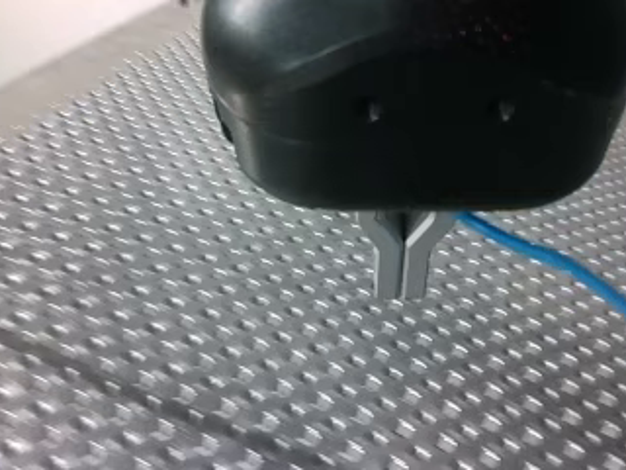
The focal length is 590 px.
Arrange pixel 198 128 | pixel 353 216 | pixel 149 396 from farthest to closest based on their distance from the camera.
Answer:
pixel 198 128 > pixel 353 216 > pixel 149 396

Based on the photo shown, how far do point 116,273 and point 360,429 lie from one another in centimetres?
15.9

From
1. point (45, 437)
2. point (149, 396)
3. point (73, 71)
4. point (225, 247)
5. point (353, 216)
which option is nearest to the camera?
point (45, 437)

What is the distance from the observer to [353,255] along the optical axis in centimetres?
37.4

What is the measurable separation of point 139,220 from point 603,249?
316mm

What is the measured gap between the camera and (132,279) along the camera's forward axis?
0.337 meters

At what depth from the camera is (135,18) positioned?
0.617 m

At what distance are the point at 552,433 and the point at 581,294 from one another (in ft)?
0.385

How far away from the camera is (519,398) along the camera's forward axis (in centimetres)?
30.1

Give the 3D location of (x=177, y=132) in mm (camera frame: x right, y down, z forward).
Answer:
(-102, -77, 459)

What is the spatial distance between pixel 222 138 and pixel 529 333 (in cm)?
26.6

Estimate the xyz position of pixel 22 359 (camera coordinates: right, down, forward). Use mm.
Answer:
(-134, 58, 286)

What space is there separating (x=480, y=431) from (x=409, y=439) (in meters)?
0.037

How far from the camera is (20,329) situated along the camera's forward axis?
0.298m

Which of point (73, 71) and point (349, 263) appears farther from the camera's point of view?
point (73, 71)

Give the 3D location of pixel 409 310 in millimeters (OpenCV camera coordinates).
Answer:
(56, 44, 341)

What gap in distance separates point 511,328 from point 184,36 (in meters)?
0.437

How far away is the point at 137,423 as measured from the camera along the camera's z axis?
26.5 centimetres

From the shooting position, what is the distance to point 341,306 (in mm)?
336

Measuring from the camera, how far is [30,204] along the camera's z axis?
0.372 meters

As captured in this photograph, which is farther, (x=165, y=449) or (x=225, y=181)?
(x=225, y=181)

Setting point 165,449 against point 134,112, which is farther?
point 134,112

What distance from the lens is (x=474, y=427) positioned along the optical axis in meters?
0.283
